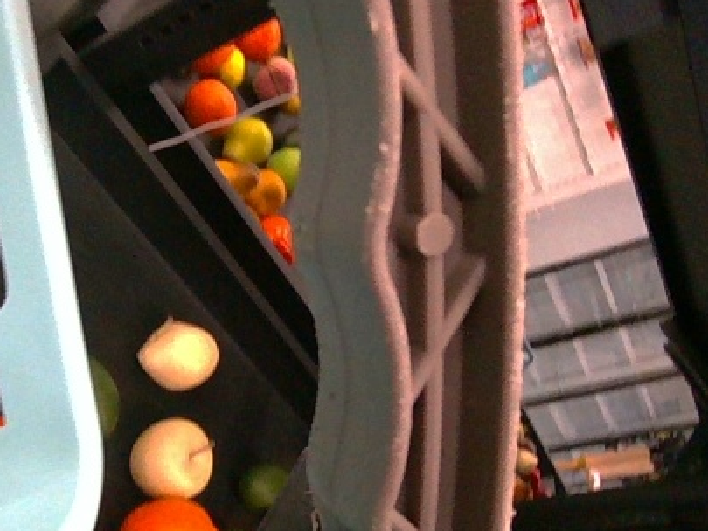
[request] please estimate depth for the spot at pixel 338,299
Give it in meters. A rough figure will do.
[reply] 0.06
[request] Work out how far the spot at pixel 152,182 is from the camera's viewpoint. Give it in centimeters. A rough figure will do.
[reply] 79
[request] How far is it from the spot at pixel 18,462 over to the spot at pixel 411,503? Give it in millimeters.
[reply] 238
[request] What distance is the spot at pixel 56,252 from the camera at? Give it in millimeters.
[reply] 242
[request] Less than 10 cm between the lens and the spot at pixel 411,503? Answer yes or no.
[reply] Yes.
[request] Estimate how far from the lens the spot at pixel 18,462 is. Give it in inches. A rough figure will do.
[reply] 10
